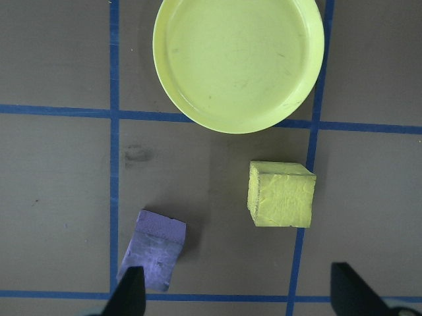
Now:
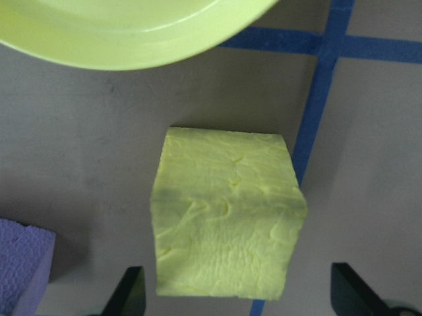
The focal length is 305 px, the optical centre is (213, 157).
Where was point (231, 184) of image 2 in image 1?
[285, 172]
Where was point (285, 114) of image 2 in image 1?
[299, 153]
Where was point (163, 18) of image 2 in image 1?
[254, 116]
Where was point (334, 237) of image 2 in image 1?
[332, 222]
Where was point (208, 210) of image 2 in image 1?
[280, 178]
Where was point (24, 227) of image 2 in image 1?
[171, 219]
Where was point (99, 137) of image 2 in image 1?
[219, 167]
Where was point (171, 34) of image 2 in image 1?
[257, 121]
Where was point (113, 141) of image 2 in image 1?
[225, 168]
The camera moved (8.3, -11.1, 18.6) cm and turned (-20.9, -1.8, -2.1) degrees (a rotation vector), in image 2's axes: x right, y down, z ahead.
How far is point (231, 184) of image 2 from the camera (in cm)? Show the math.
Same point in image 1: (285, 172)
Lens distortion: small
Corrected for the turn = (285, 172) rotated by (20.9, 1.8, 2.1) degrees = (301, 60)
Parallax in y = 60 − 184 = -124 px
Pixels from centre = 60 − 157 = -97 px
Depth = (focal length × move down − pixels from centre × move ahead) ÷ parallax = (305 × (-11.1) − (-97) × 18.6) ÷ (-124) = (-3385.5 − (-1804.2)) ÷ (-124) = -1581.3 ÷ (-124) = 12.8 cm
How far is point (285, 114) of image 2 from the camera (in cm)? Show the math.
Same point in image 1: (299, 153)
Lens distortion: small
Corrected for the turn = (299, 153) rotated by (20.9, 1.8, 2.1) degrees = (319, 39)
Parallax in y = 39 − 114 = -75 px
Pixels from centre = 39 − 157 = -118 px
Depth = (focal length × move down − pixels from centre × move ahead) ÷ parallax = (305 × (-11.1) − (-118) × 18.6) ÷ (-75) = (-3385.5 − (-2194.8)) ÷ (-75) = -1190.7 ÷ (-75) = 15.9 cm
